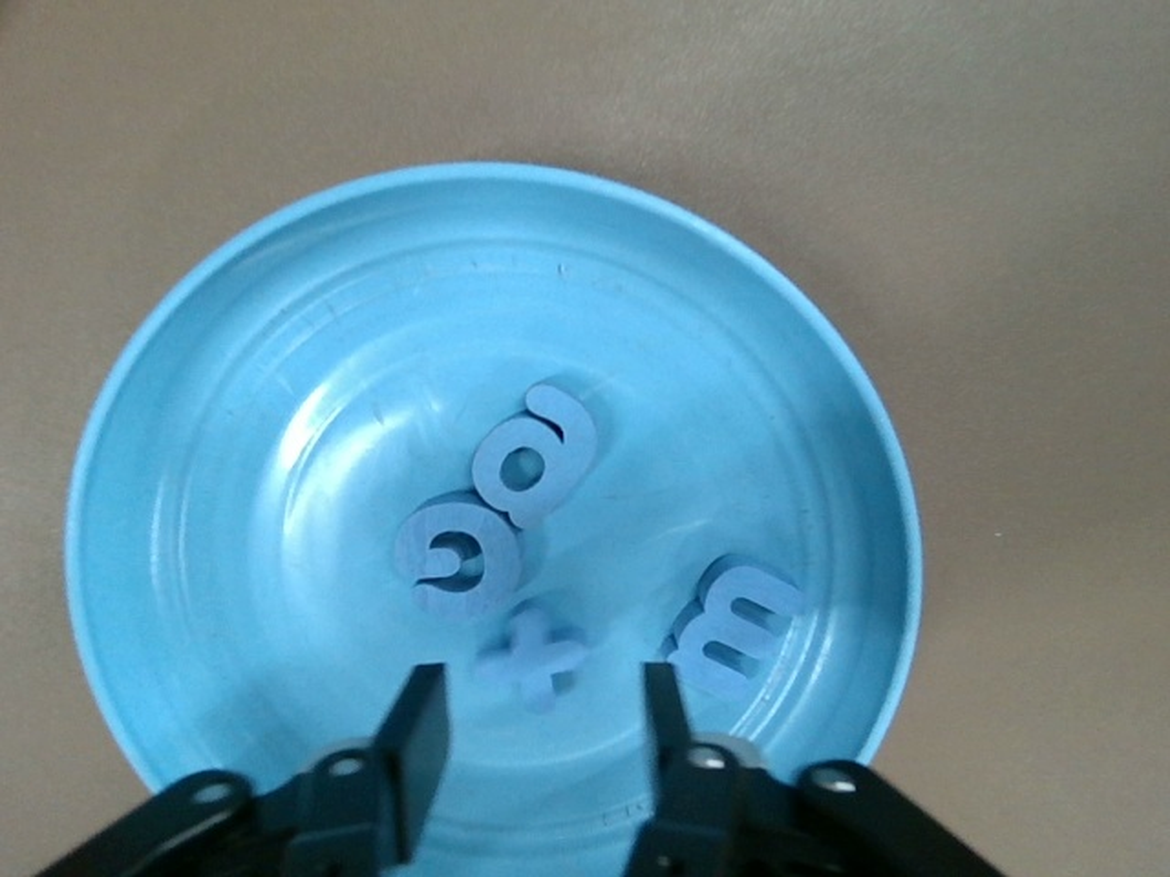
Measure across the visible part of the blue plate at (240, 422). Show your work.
True size ≈ 19.2 cm
Opposite edges: (66, 519), (918, 519)
Size in the image = 918 - 66 = 852 px
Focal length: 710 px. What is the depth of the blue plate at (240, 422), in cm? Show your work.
Depth = focal length · true size / size in the image = 710 · 19.2 / 852 = 16.0 cm
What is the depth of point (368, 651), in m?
0.186
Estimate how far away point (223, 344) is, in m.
0.160
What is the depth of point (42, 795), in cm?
20.8
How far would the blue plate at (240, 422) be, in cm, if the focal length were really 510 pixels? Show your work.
Depth = focal length · true size / size in the image = 510 · 19.2 / 852 = 11.5 cm
